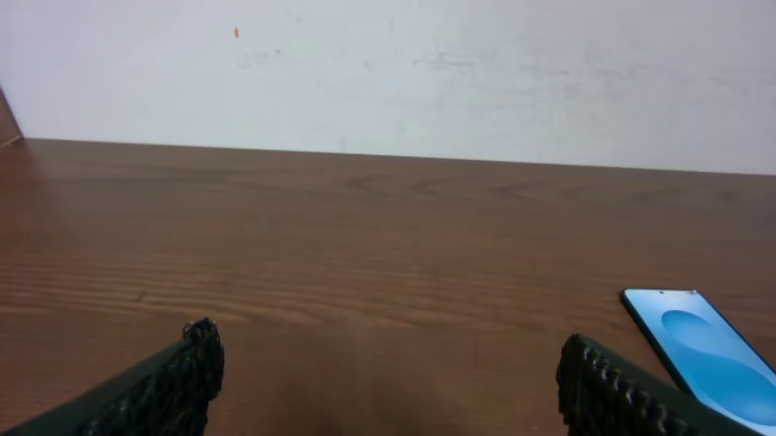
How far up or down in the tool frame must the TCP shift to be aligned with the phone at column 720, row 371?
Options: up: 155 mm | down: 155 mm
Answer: down: 155 mm
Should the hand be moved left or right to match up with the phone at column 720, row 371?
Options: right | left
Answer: right
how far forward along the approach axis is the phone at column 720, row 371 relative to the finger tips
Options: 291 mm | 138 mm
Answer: 138 mm
